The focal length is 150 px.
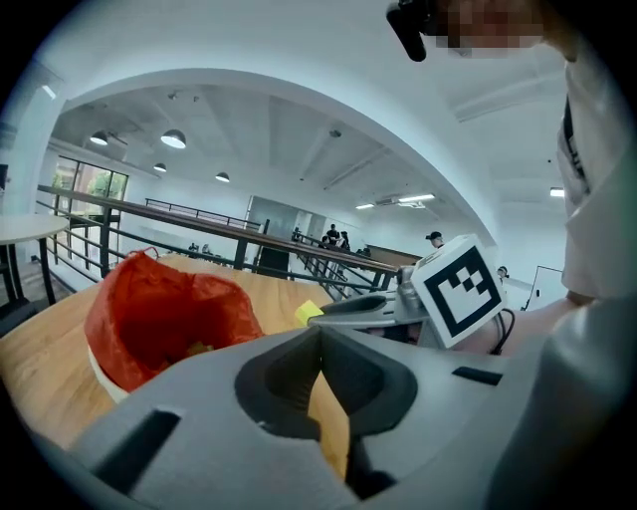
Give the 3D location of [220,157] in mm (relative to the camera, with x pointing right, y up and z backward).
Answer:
(-4076, 3965, -5057)

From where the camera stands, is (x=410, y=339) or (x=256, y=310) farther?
(x=256, y=310)

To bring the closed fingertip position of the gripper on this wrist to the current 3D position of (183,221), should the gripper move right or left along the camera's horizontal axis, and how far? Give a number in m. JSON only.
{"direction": "left", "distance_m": 0.910}

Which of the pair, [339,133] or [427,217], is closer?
[339,133]

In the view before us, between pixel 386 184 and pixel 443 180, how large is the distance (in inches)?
140.51

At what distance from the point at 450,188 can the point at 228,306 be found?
2434 mm

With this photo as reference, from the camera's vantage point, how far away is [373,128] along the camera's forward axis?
109.0cm

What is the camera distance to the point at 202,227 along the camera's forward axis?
85.4cm

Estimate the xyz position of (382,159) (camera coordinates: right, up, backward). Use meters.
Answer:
(1.681, 2.400, -3.371)

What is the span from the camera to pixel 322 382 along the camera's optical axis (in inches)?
11.86

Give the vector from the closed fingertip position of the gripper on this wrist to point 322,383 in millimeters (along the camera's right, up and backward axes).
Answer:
(5, -264, -185)

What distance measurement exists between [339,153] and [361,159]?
65.4 centimetres

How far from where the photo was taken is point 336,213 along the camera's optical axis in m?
6.796

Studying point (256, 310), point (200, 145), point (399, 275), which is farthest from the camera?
point (200, 145)

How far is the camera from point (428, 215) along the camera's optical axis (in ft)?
15.374

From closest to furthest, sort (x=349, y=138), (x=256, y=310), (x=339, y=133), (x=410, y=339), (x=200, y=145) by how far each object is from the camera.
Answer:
(x=410, y=339), (x=256, y=310), (x=339, y=133), (x=349, y=138), (x=200, y=145)

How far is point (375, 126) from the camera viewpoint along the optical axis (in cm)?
104.6

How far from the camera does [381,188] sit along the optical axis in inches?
197.43

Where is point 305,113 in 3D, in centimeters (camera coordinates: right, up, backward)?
(-27.9, 306.2, -260.1)

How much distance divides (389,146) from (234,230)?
5.298 ft

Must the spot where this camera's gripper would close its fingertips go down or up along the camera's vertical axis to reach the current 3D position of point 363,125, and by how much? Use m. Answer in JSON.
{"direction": "up", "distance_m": 1.191}

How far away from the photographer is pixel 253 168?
559.9 cm

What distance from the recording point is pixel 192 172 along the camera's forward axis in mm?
4925

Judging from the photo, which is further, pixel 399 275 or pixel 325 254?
pixel 325 254

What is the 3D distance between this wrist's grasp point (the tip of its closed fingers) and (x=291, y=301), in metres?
0.628

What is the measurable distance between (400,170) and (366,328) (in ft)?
15.436

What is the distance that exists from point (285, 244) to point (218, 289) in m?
0.870
